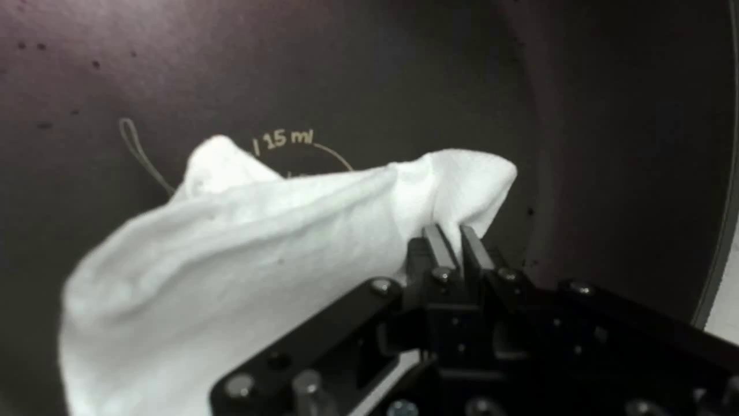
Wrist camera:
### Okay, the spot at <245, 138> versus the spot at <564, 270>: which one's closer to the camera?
spot at <245, 138>

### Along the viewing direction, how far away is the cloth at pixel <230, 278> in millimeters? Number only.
156

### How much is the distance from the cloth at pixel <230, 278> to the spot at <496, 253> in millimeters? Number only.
96

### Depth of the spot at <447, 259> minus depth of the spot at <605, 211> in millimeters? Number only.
-37

